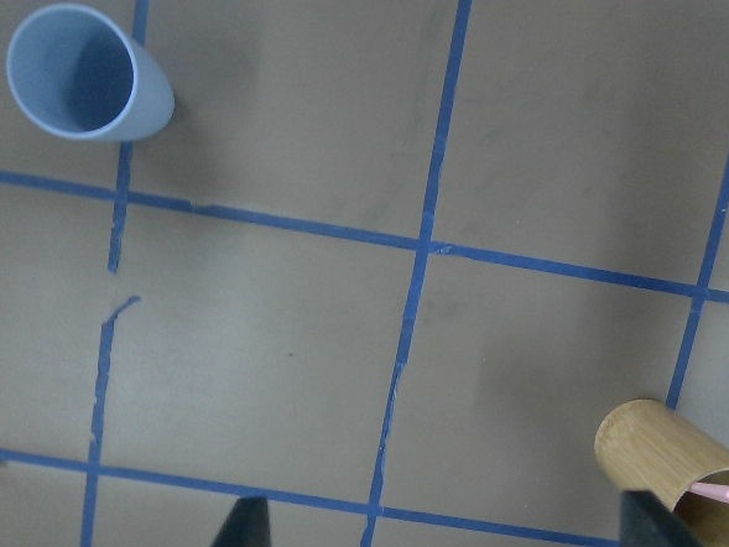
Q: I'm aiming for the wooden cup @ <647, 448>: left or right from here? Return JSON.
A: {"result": "right"}
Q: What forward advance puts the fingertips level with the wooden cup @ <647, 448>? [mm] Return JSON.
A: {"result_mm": 246}
